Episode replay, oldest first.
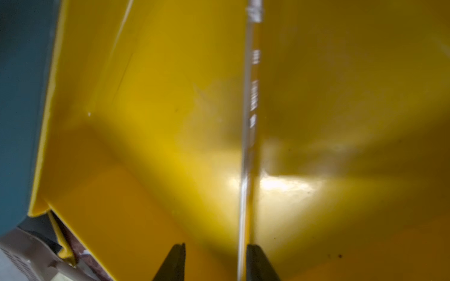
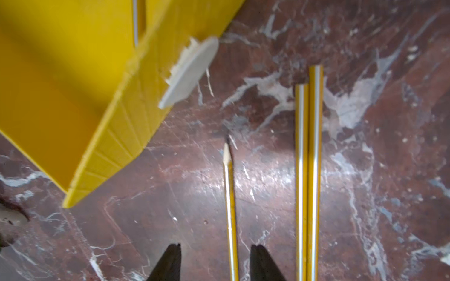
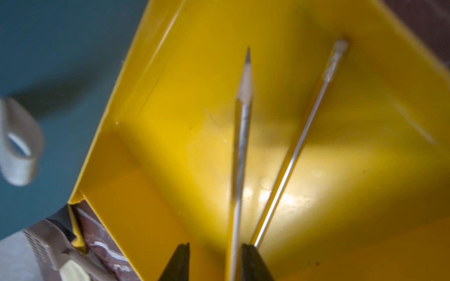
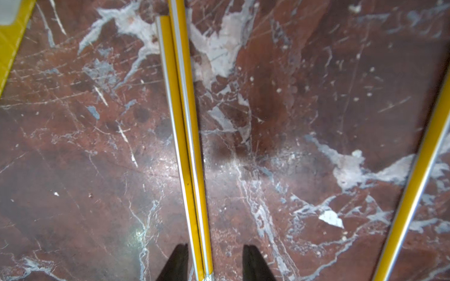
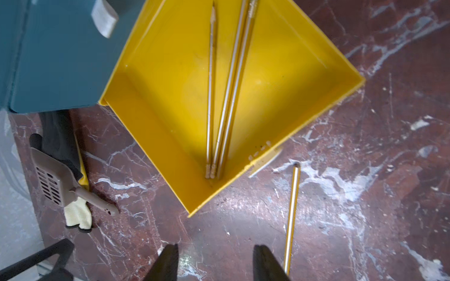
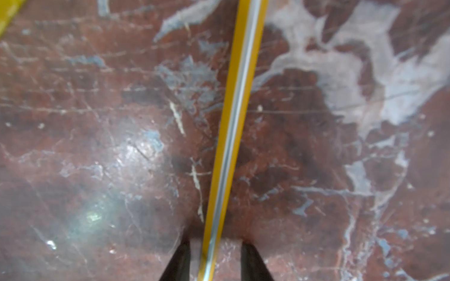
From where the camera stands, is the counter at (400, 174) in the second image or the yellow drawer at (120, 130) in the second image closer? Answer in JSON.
{"answer": "yellow drawer"}
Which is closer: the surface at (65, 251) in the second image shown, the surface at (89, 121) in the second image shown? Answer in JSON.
{"answer": "surface at (89, 121) in the second image shown"}
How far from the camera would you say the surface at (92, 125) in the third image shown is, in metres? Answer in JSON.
{"answer_m": 0.095}
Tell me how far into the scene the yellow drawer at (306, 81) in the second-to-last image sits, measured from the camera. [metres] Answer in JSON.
{"answer_m": 0.197}
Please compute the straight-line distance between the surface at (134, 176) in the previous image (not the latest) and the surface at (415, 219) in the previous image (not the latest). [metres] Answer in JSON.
{"answer_m": 0.344}
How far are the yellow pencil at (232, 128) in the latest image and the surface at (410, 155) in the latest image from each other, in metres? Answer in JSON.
{"answer_m": 0.065}
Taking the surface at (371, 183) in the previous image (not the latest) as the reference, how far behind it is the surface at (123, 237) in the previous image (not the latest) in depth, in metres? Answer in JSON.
{"answer_m": 0.164}
